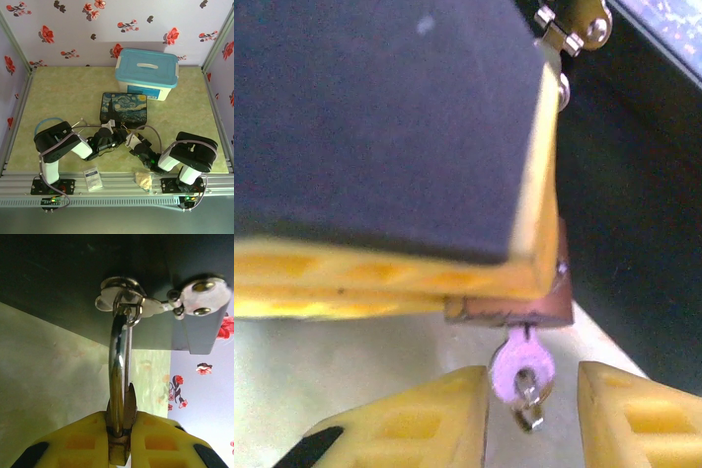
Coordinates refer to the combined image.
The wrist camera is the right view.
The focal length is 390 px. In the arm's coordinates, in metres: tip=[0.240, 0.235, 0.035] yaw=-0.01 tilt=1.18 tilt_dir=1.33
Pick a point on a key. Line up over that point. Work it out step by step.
Key: pixel (521, 364)
Spot straight below the gripper: (533, 382)
Offset right in the picture ~ -0.009 m
Offset up in the picture ~ 0.000 m
Picture right, in the arm's axes = (cos(yaw), sin(yaw)) = (cos(-0.01), sin(-0.01)) = (1.000, -0.010)
Picture up, in the arm's axes = (-sin(yaw), cos(yaw)) = (0.010, 1.000)
Move = offset right * picture right + offset up * picture up = -0.009 * (1.000, -0.010) + 0.000 * (0.010, 1.000) = (-0.009, 0.000) m
New position = tip + move = (0.240, 0.235) + (-0.009, 0.000) = (0.231, 0.235) m
Distance to move = sqrt((-0.009)**2 + 0.000**2) = 0.009 m
Lined up before moving (within 0.02 m)? 0.009 < 0.02, so yes
